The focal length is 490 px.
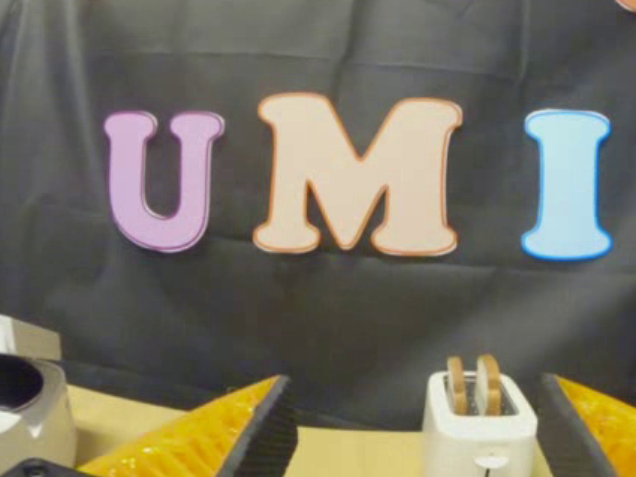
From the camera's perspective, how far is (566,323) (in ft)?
2.557

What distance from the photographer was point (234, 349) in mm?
919

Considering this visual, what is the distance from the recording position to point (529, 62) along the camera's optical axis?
81.9cm

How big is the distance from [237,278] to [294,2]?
0.626 m

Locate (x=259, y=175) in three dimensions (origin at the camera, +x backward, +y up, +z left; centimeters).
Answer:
(-88.8, 12.9, 11.0)

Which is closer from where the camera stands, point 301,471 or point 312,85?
point 301,471

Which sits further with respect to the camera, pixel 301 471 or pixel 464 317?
pixel 464 317

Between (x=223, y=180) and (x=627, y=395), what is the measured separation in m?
0.912

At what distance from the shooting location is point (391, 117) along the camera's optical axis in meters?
0.850

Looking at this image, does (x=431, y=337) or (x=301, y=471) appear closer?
(x=301, y=471)

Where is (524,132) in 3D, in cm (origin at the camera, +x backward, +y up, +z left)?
(-81.6, 22.2, -37.8)

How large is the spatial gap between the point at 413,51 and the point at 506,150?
0.282 m

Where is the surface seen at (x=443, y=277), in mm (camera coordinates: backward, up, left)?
(-843, -81, -222)

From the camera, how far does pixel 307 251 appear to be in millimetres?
883

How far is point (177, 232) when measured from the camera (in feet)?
3.021

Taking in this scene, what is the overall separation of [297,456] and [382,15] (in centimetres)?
90.8

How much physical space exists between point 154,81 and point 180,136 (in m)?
0.152

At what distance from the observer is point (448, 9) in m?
0.844

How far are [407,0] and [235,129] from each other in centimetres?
45.1

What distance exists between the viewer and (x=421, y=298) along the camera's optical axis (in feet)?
2.799

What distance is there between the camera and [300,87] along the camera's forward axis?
872 mm
